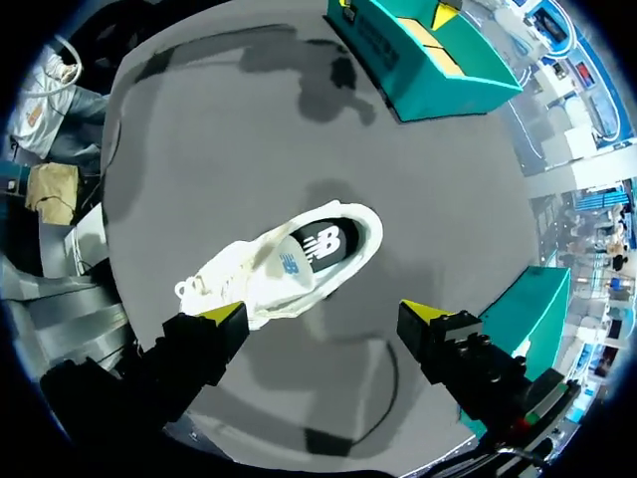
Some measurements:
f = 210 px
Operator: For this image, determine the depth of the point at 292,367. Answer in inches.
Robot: I'd estimate 11.1 in.
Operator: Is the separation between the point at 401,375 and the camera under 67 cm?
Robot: Yes
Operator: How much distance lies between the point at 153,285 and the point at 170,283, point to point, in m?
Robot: About 0.041 m, straight-line.
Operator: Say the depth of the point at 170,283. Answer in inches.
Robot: Estimated at 10.5 in.
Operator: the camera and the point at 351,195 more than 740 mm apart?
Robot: No
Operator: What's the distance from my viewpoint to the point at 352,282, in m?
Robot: 0.299 m, roughly.
